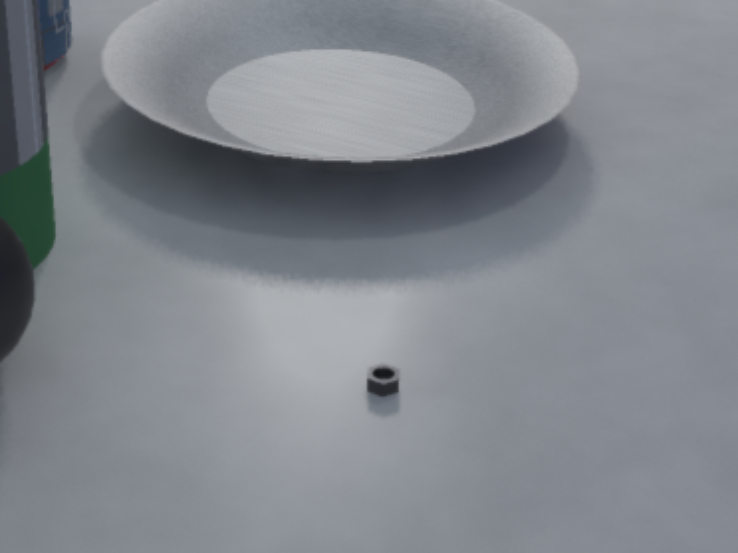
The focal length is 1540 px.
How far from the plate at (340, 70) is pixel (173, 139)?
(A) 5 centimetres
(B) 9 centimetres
(B) 9 centimetres
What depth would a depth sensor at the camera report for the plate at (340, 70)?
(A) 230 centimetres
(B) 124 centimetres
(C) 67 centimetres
(C) 67 centimetres
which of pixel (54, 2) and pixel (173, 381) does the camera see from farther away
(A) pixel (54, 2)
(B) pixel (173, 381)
(A) pixel (54, 2)
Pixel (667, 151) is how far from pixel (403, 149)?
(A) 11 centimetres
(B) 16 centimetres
(A) 11 centimetres
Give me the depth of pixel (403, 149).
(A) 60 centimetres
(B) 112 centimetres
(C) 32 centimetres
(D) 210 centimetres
(A) 60 centimetres
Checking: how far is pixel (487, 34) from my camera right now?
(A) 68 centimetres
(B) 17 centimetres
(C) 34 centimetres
(A) 68 centimetres
